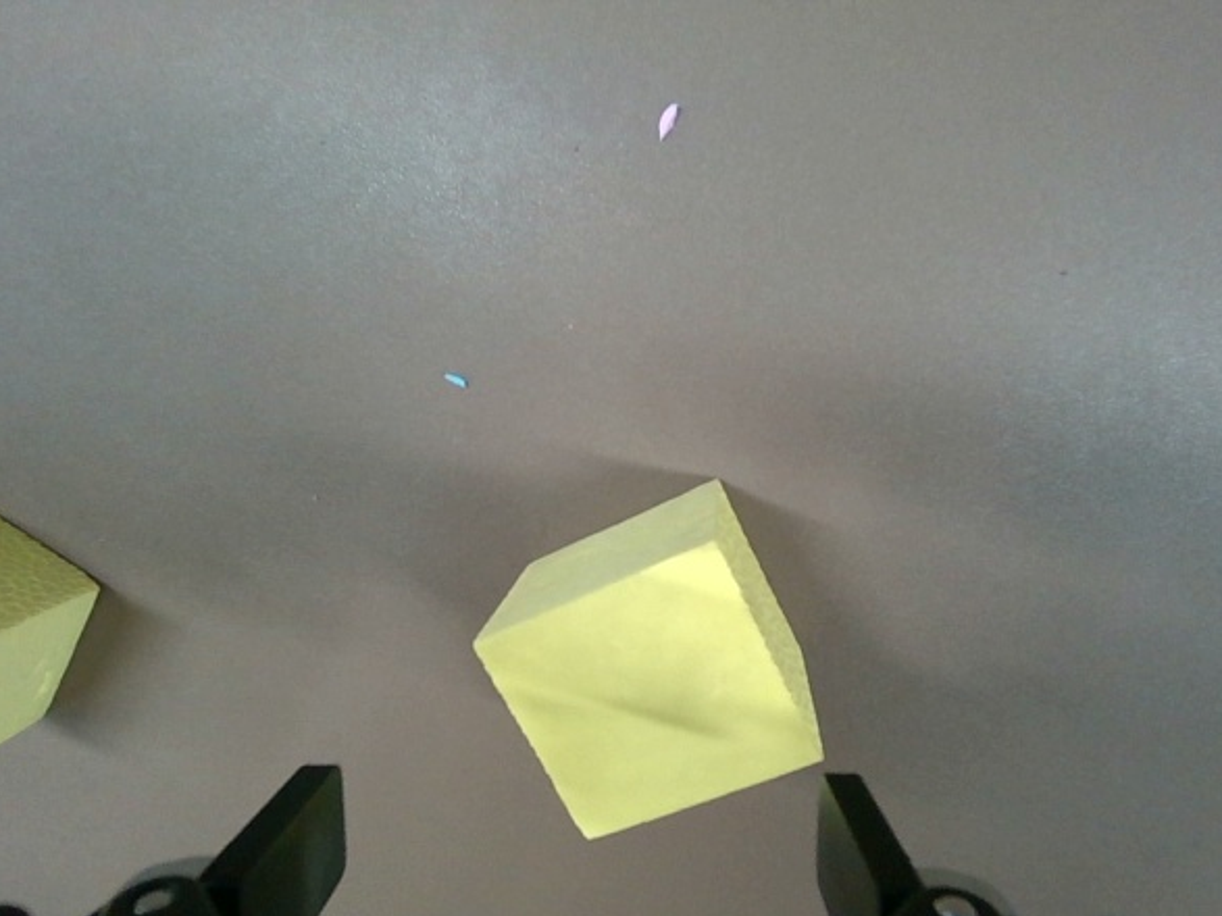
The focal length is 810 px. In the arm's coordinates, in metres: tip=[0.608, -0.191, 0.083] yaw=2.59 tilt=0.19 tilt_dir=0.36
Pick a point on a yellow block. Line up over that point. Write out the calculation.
Yellow block: at (652, 656)
Going straight down, the gripper lands at: (604, 737)
Offset right in the picture ~ 0.012 m
Offset up in the picture ~ 0.022 m
Picture right, in the arm's axes = (cos(yaw), sin(yaw)) = (cos(2.59), sin(2.59)) = (-0.852, 0.524)
Picture up, in the arm's axes = (-sin(yaw), cos(yaw)) = (-0.524, -0.852)
Move = offset right * picture right + offset up * picture up = 0.012 * (-0.852, 0.524) + 0.022 * (-0.524, -0.852) = (-0.022, -0.012) m
Target = tip + move = (0.608, -0.191) + (-0.022, -0.012) = (0.586, -0.203) m
Distance to move = sqrt((-0.022)**2 + (-0.012)**2) = 0.025 m
Already lined up (within 0.02 m)? 0.025 >= 0.02, so no
